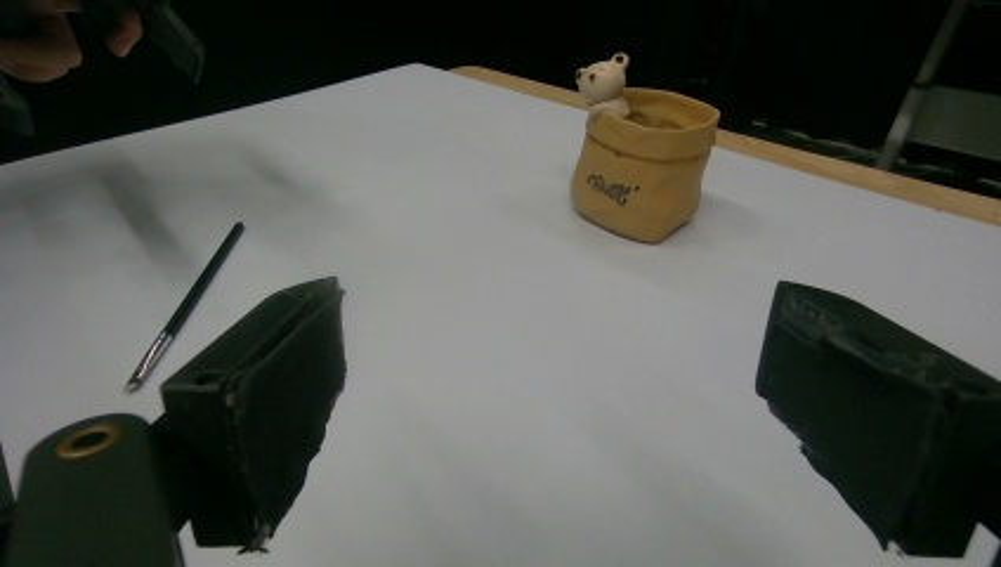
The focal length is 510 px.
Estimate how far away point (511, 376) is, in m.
0.244
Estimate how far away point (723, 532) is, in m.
0.183
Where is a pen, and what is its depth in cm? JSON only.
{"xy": [197, 291], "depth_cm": 29.5}
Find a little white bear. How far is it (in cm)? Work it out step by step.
Position in the image: (603, 76)
Edge pixels: (579, 85), (624, 85)
Size in the image = 624 - 579 = 45 px
Actual size ≈ 2.6 cm
Depth = focal length × actual size / size in the image = 510 × 2.6 / 45 = 29.5 cm
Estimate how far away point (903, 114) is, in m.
1.335
